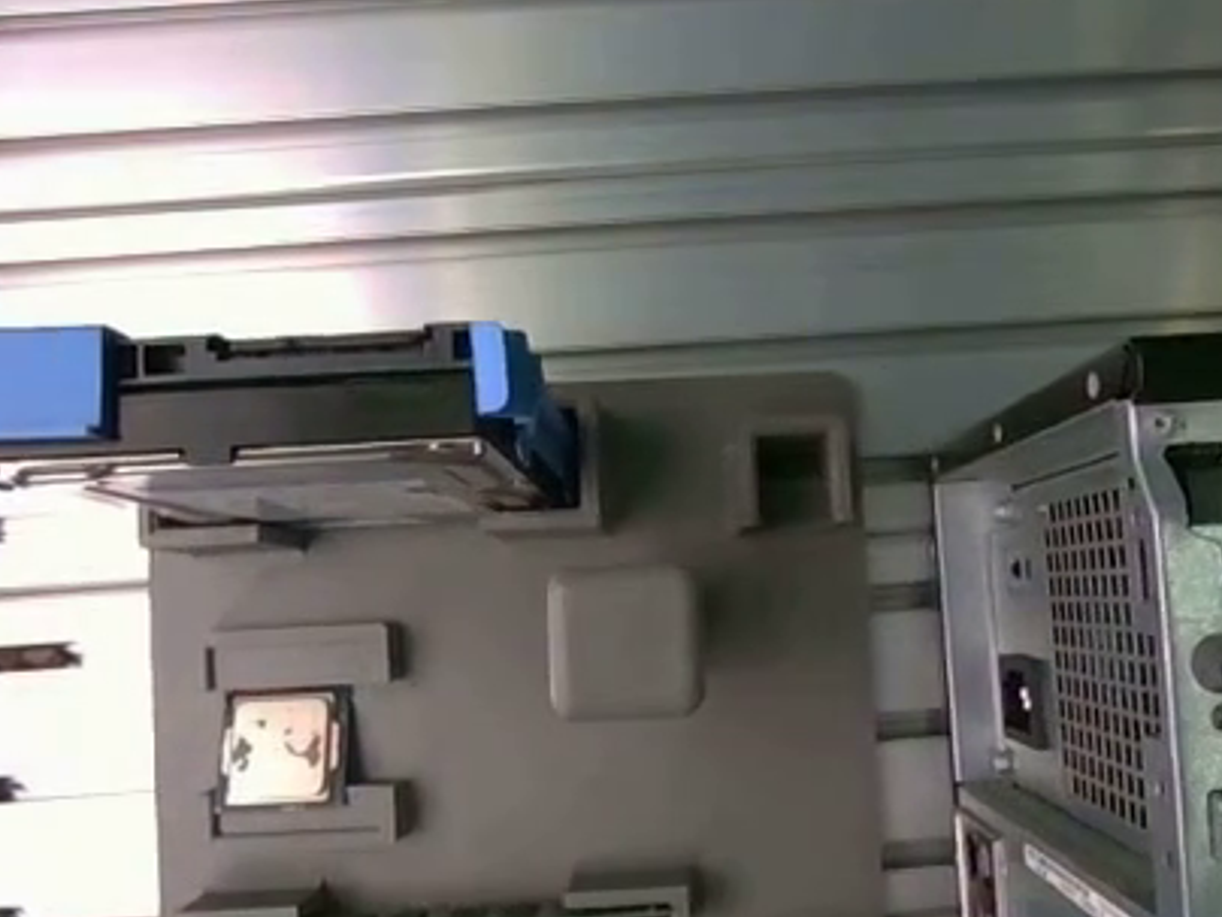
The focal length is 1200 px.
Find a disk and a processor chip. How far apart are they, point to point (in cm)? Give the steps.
Disk: at (243, 425), depth ~ 21.7 cm
Processor chip: at (291, 752), depth ~ 35.0 cm
Gap in the image plane ~ 9.2 cm
Depth gap = 35.0 - 21.7 = 13.3 cm
Total distance = sqrt(gap in the image plane**2 + depth gap**2) = sqrt(9.2**2 + 13.3**2) = 16.2 cm
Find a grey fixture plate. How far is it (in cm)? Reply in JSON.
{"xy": [654, 821], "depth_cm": 36.2}
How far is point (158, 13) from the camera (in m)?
0.378
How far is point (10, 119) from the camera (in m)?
0.374
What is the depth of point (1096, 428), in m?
0.235
